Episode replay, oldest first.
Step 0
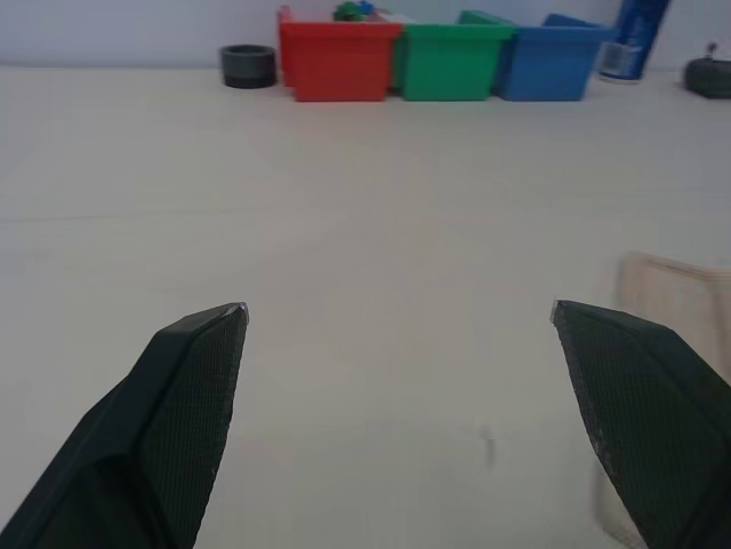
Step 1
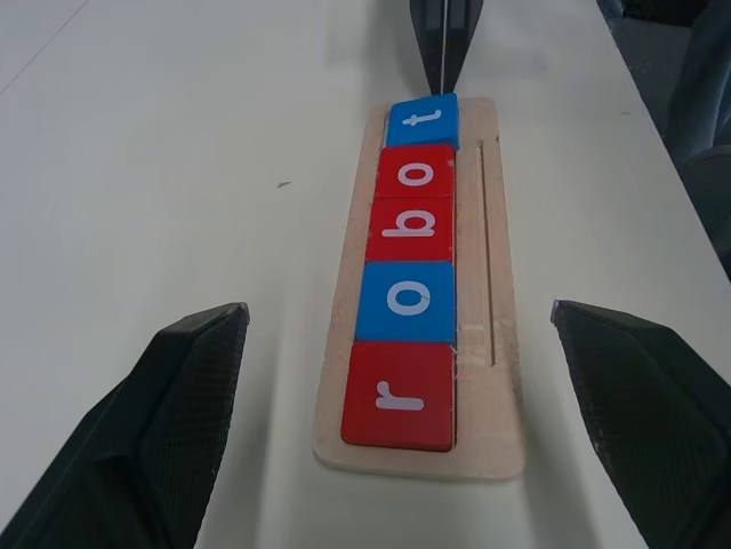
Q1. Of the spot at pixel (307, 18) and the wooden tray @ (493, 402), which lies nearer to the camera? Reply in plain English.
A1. The wooden tray @ (493, 402) is the nearer one.

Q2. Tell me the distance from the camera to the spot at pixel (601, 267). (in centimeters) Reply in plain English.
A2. 15.3 centimeters from the camera.

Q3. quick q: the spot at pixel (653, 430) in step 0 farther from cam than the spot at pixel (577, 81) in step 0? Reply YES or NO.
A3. NO

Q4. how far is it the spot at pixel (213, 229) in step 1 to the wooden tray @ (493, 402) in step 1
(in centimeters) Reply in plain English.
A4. Best guess: 13.3 centimeters.

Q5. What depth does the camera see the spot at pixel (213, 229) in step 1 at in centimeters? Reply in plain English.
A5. The spot at pixel (213, 229) in step 1 sits about 19.1 centimeters away.

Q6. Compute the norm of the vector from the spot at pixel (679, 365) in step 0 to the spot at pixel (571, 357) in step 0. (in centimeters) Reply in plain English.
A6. approx 2.8 centimeters

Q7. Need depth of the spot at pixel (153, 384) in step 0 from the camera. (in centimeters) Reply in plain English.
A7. It's about 6.5 centimeters away.

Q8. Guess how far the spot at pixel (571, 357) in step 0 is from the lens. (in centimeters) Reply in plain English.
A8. Roughly 9.6 centimeters from the viewpoint.

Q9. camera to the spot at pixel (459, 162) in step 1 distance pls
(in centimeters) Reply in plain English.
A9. Depth: 18.6 centimeters.

